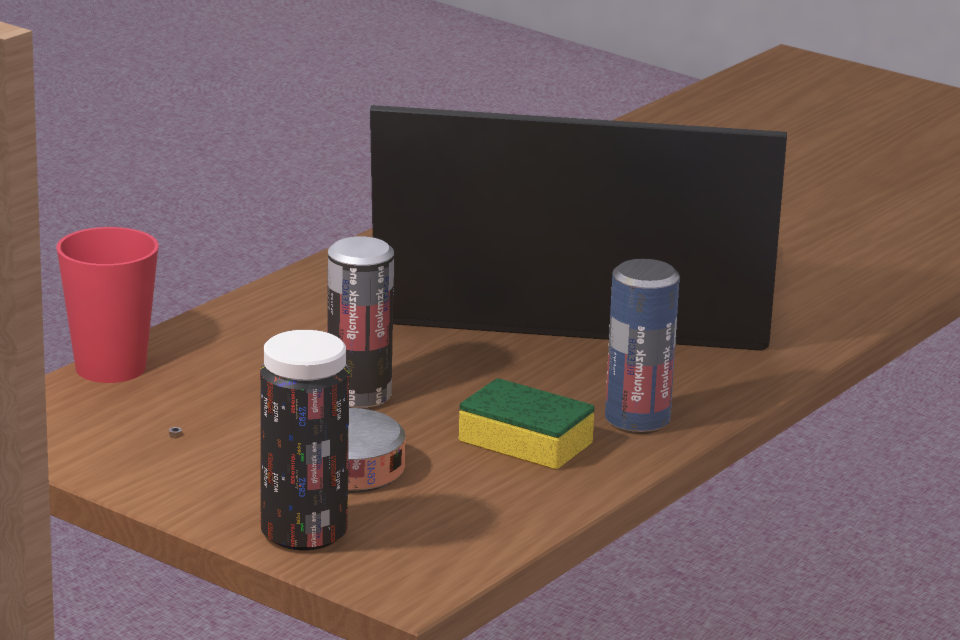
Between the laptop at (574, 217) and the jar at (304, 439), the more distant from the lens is the laptop.
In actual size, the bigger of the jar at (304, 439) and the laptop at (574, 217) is the laptop.
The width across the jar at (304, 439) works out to 0.2 ft.
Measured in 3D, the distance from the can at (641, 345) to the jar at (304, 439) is 1.1 ft.
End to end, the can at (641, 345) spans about 0.5 ft.
